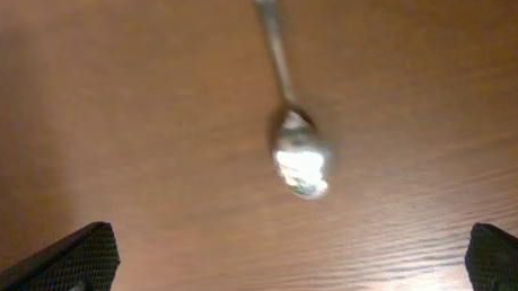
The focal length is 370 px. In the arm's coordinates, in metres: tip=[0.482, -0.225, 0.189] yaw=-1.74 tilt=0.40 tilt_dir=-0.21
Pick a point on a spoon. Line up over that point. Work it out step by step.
Spoon: pixel (299, 148)
Where the gripper would land: (284, 144)
Error right in the image ≈ 0.012 m
Error up in the image ≈ -0.002 m
Image right, in the arm's axes = (cos(yaw), sin(yaw)) = (cos(-1.74), sin(-1.74)) = (-0.168, -0.986)
Image up, in the arm's axes = (-sin(yaw), cos(yaw)) = (0.986, -0.168)
Move = error right · image right + error up · image up = 0.012 · (-0.168, -0.986) + (-0.002) · (0.986, -0.168) = (-0.004, -0.011) m
Target = tip + move = (0.482, -0.225) + (-0.004, -0.011) = (0.478, -0.236) m
Distance to move = √((-0.004)² + (-0.011)²) = 0.012 m
Already lined up (within 0.02 m)? 0.012 < 0.02, so yes
